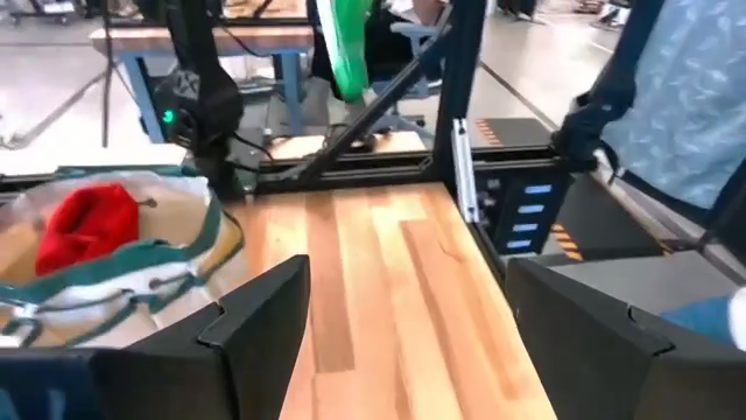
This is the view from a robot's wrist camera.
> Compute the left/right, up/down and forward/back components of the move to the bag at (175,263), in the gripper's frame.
Left: 7.0 in; down: 3.6 in; forward: 7.2 in
